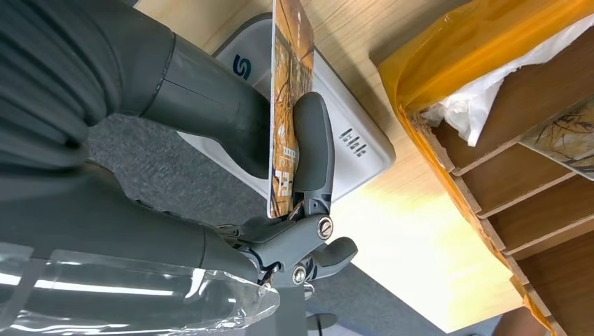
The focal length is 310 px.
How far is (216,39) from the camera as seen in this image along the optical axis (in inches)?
7.35

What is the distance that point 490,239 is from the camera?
15.8 cm

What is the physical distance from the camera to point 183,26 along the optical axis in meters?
0.182

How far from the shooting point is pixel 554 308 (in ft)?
0.622

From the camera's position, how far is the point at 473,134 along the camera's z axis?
143mm

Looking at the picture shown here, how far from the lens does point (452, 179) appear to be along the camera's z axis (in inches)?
5.91

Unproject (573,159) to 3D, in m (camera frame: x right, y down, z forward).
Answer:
(0.093, -0.003, 0.104)

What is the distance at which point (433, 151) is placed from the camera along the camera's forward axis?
0.149m

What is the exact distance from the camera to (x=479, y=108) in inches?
5.62

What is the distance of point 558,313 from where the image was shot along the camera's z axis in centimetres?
18.7
